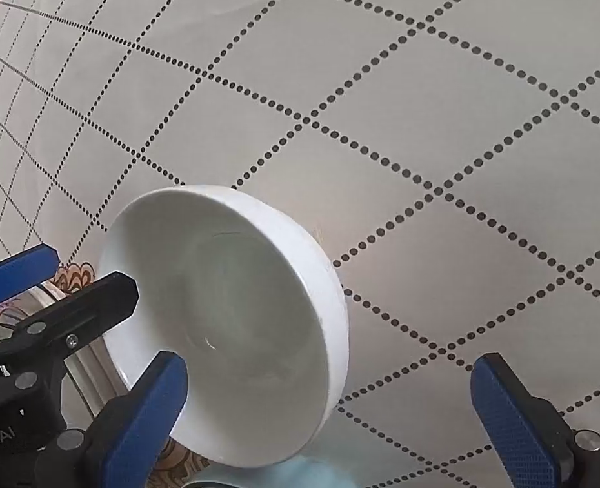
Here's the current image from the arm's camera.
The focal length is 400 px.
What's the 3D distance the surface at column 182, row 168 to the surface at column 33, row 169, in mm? Around 178 millimetres.
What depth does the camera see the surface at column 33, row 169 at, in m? Approximately 0.273 metres.
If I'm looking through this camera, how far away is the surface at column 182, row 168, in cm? That's 19.9 centimetres.
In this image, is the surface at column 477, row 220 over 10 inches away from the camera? no
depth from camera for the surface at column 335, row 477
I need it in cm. It's about 16.3 centimetres away.
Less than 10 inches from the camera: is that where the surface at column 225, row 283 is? yes
